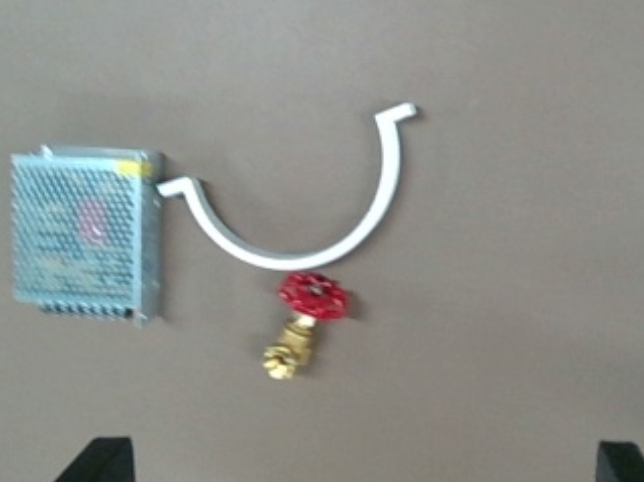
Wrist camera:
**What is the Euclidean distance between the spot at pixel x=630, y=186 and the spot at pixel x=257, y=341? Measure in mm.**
Approximately 306 mm

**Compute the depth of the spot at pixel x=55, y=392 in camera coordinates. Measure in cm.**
Approximately 67 cm

